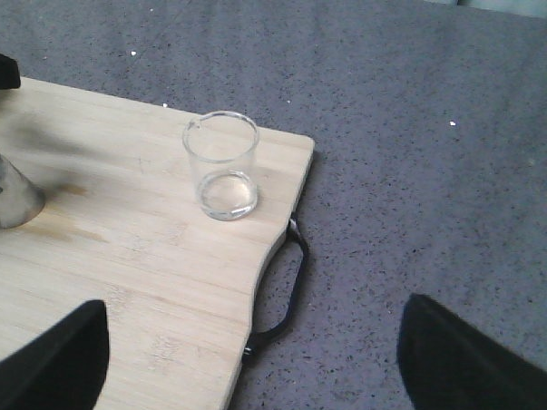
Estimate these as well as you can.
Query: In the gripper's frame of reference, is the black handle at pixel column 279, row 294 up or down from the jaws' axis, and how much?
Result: Down by 8.6cm.
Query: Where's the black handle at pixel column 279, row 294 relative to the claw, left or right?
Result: Right.
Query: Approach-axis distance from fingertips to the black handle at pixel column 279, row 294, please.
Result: 15.7cm.
